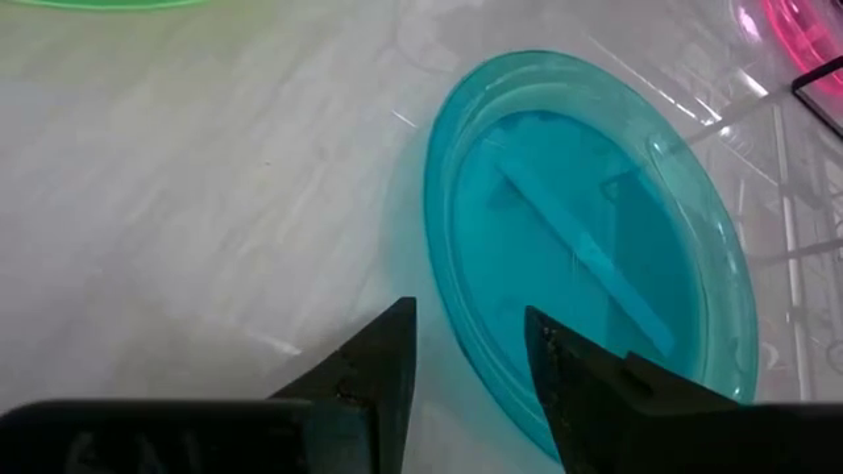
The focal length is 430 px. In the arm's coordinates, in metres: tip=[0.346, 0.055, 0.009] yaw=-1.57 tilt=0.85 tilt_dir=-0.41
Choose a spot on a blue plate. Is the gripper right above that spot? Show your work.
Blue plate: at (594, 257)
Spot straight below the gripper: (445, 319)
Error right in the image ~ 0.061 m
Error up in the image ~ 0.028 m
Image right, in the arm's axes = (cos(yaw), sin(yaw)) = (cos(-1.57), sin(-1.57)) = (0.001, -1.000)
Image up, in the arm's axes = (-sin(yaw), cos(yaw)) = (1.000, 0.001)
Move = error right * image right + error up * image up = 0.061 * (0.001, -1.000) + 0.028 * (1.000, 0.001) = (0.028, -0.061) m
New position = tip + move = (0.346, 0.055) + (0.028, -0.061) = (0.374, -0.006) m
Distance to move = sqrt(0.028**2 + (-0.061)**2) = 0.067 m
Lined up (within 0.02 m)? 0.067 >= 0.02, so no
